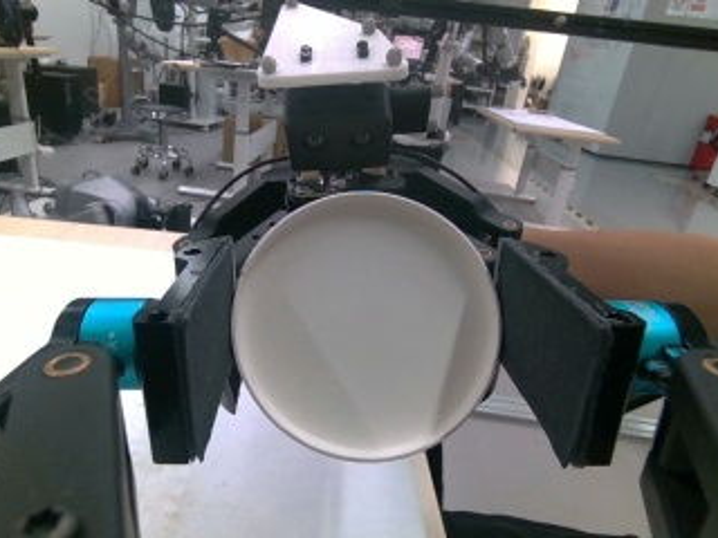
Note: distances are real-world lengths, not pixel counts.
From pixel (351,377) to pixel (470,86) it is 4.18m.
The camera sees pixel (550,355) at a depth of 0.09m.
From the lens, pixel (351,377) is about 0.10m away.
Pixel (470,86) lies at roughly 3.91m from the camera.
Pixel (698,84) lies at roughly 4.59m from the camera.
